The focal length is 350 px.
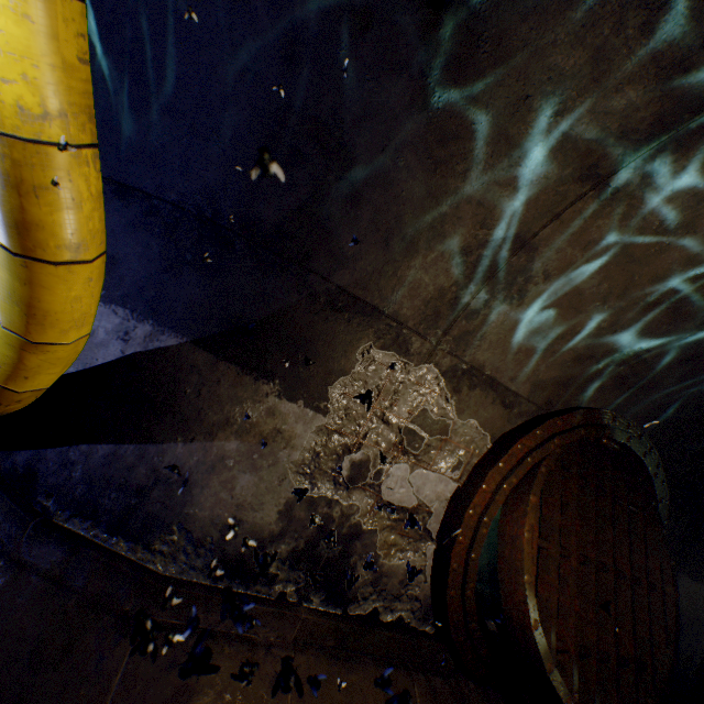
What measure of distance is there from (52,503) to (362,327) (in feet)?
8.76

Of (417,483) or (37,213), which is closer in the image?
(37,213)

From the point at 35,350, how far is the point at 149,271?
1.07m

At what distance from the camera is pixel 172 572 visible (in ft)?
8.67

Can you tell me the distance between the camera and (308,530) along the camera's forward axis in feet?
9.74

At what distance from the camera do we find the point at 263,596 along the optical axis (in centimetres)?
290

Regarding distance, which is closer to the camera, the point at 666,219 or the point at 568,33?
the point at 568,33

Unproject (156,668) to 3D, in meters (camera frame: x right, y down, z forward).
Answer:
(-1.28, 2.07, 2.31)

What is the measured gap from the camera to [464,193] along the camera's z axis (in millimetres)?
2438

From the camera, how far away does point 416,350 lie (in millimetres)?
3023

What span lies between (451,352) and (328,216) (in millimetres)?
1548

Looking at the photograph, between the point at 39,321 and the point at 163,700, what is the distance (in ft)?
7.93

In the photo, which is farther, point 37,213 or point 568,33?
point 568,33

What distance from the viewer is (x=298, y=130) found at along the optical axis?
92.5 inches

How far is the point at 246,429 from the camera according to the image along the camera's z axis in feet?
8.86

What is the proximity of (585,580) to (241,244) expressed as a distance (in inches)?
170

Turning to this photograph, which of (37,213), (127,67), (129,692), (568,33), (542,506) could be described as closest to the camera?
(37,213)

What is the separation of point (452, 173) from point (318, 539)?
119 inches

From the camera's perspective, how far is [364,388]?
296cm

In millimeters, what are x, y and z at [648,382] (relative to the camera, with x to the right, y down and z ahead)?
(2981, 304, 3539)

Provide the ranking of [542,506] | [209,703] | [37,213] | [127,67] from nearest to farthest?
[37,213], [209,703], [127,67], [542,506]

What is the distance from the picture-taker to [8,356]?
1.91 meters

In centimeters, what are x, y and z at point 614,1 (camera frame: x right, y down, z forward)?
(121, -162, 162)
